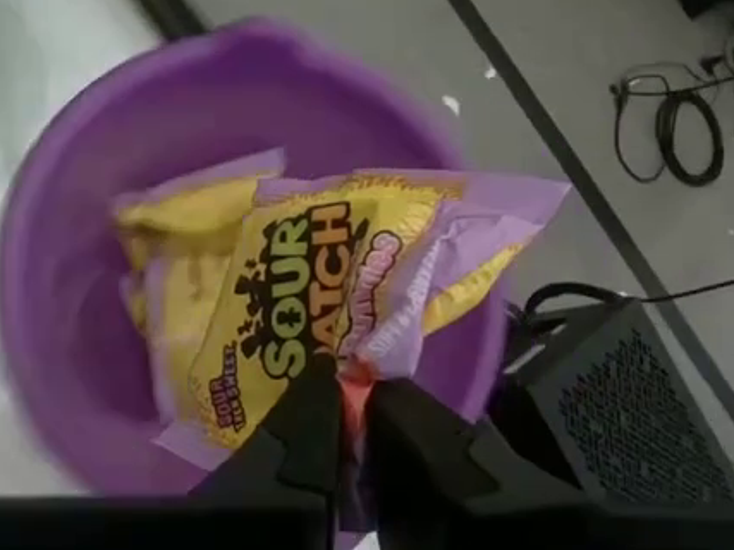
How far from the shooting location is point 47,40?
0.283 metres

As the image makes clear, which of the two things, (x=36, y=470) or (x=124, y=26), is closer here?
(x=36, y=470)

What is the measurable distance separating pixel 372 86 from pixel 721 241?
197.1 centimetres

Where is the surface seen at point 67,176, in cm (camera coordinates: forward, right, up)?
(15.4, -8.8, 2.9)

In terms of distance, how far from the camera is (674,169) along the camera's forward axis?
1811 mm

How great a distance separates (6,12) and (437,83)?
1.296m

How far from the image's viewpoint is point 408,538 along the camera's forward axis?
2.92 inches

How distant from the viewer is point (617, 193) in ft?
5.544

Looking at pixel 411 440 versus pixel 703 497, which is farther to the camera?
pixel 703 497

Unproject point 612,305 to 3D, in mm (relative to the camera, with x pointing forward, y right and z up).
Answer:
(849, 349, -43)

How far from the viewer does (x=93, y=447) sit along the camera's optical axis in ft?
0.496

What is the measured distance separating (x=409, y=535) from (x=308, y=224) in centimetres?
6.5

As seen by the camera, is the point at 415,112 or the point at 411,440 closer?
the point at 411,440

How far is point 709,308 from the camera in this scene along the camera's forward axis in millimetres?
1787

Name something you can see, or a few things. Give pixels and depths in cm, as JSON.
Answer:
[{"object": "yellow candy packet", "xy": [298, 303], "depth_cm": 11.6}]

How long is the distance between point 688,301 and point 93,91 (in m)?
1.890

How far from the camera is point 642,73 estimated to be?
6.000 ft

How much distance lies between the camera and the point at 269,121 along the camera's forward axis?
0.225 meters
